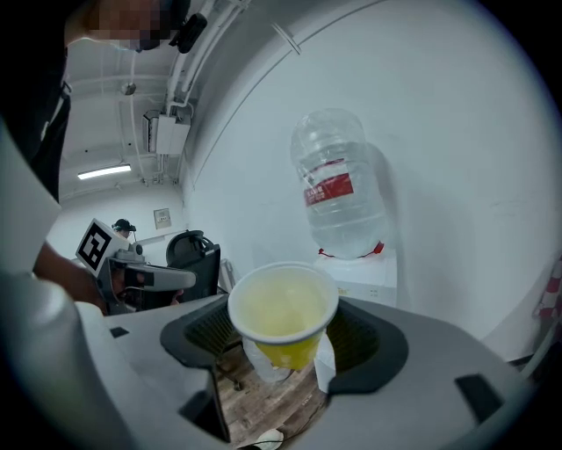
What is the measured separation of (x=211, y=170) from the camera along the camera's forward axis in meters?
1.391

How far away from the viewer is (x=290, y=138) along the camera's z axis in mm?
644

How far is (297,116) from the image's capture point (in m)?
0.581

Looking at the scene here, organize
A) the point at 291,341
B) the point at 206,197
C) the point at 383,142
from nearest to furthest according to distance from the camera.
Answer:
the point at 291,341, the point at 383,142, the point at 206,197

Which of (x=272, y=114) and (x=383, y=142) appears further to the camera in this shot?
(x=272, y=114)

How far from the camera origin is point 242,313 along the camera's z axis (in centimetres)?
8.5

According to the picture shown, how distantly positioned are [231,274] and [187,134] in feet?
7.052

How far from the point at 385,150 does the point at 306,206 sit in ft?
1.217

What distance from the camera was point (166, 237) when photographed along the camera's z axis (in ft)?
8.814

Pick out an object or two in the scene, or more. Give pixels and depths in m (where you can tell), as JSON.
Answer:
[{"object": "dispenser", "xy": [363, 272], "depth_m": 0.303}, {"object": "cup", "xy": [284, 315]}]

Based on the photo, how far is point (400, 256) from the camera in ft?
1.315

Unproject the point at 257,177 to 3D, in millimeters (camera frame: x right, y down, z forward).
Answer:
(-165, -344, 873)

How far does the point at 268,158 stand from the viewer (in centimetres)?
77.7

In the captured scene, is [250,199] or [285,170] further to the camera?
[250,199]

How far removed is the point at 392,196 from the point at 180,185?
3977mm

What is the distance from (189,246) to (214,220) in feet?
3.217

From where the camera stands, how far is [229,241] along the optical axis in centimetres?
134.6

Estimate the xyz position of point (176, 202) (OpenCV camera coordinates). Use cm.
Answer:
(-271.2, -63.0, 285.6)
